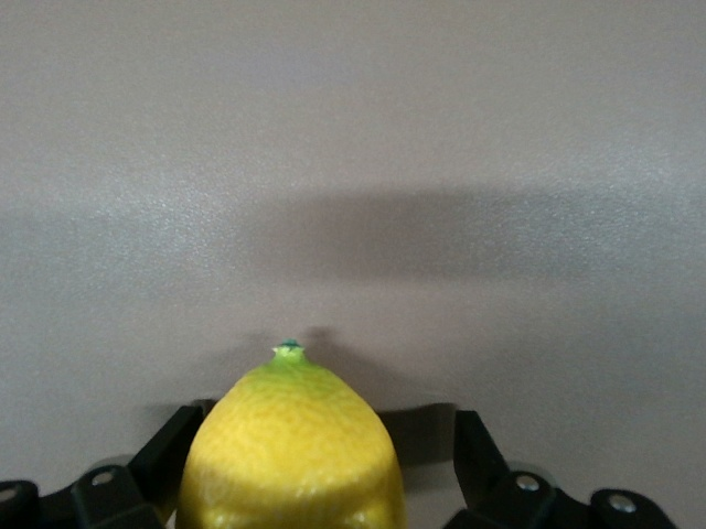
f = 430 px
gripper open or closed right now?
Open, around the lemon

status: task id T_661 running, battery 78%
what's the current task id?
The current task id is T_661.

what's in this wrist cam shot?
A yellow lemon with a greenish tip sits between the black gripper fingers, over a plain grey surface.

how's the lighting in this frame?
Dim, with soft shadows and some glare

